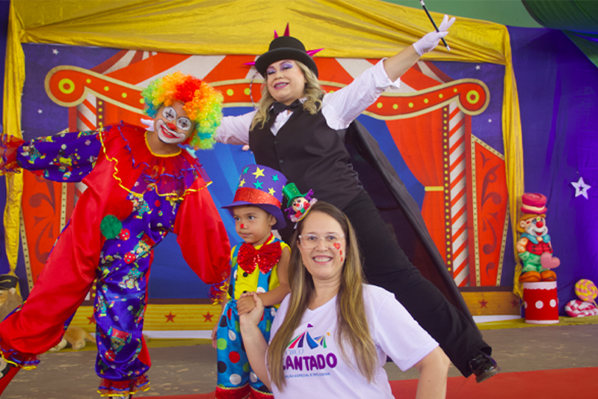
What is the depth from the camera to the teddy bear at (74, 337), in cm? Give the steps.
Opposite edges: (53, 347), (95, 343)
Actual size across the line of sight ≈ 32.4 cm
Size in the image = √((95 − 53)² + (347 − 343)²) = 42 px
Focal length ≈ 430 px
Distance = focal length × actual size / size in the image = 430 × 32.4 / 42 = 331.7 cm
